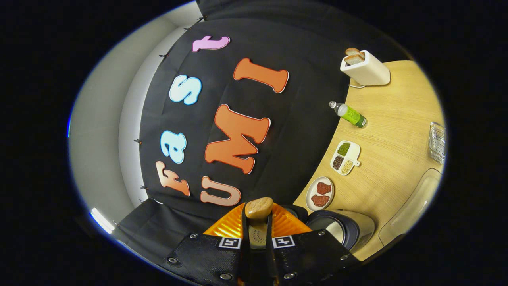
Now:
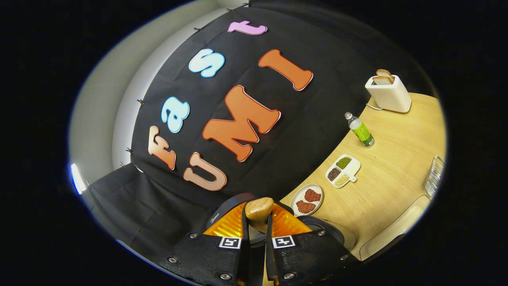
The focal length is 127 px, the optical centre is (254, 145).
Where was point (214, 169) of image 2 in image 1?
[226, 186]
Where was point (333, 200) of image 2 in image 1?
[344, 187]
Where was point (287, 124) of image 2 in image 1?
[279, 128]
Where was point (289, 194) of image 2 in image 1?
[302, 192]
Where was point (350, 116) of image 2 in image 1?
[334, 105]
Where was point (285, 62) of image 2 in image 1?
[258, 69]
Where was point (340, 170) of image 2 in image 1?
[343, 157]
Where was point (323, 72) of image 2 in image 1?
[297, 68]
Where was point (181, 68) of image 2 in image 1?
[163, 101]
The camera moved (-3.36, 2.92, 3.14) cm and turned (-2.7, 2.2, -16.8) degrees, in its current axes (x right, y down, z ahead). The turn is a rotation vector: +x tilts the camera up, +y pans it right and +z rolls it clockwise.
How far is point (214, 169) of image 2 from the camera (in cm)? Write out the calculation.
Match in image 1: (226, 186)
Lens distortion: too large to triangulate
Estimated depth ~ 76.7 cm
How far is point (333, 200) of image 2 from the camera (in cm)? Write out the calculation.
Match in image 1: (344, 187)
Lens distortion: too large to triangulate
Estimated depth ~ 42.6 cm
